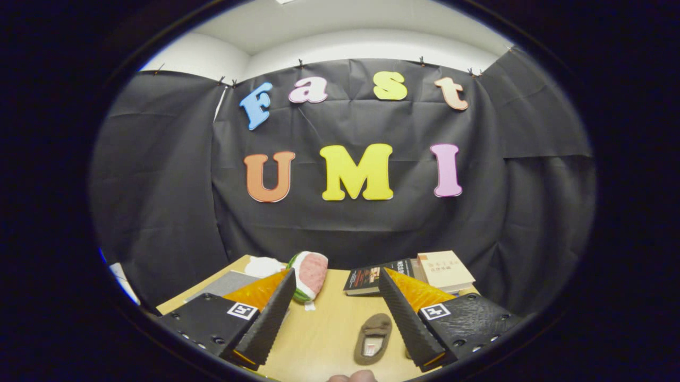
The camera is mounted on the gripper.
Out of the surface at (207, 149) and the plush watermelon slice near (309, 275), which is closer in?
the plush watermelon slice near (309, 275)

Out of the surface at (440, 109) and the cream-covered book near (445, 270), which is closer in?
the cream-covered book near (445, 270)

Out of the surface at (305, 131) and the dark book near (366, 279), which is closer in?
the dark book near (366, 279)

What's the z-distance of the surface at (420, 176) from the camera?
about 78.7cm

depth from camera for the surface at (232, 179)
about 91.2cm

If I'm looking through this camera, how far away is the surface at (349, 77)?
about 76.2cm

